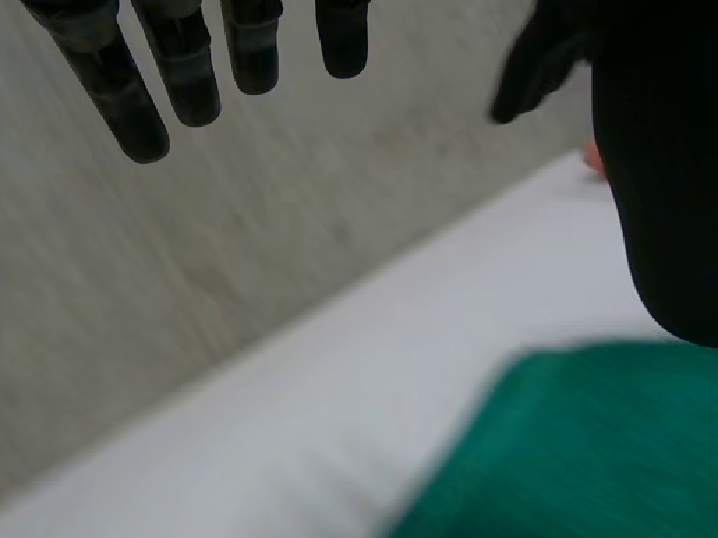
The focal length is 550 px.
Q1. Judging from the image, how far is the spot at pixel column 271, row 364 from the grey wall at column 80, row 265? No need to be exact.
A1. Around 23 centimetres.

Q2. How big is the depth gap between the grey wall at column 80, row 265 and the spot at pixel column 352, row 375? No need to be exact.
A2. It's 13 centimetres farther away.

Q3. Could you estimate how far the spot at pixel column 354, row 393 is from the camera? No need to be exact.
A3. Maybe 43 centimetres.

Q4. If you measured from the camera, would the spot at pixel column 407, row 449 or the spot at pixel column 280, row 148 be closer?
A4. The spot at pixel column 407, row 449 is closer.

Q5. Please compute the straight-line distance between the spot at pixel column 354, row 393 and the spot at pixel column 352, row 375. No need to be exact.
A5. That's roughly 4 centimetres.

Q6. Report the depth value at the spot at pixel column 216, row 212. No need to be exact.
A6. 66 centimetres from the camera.

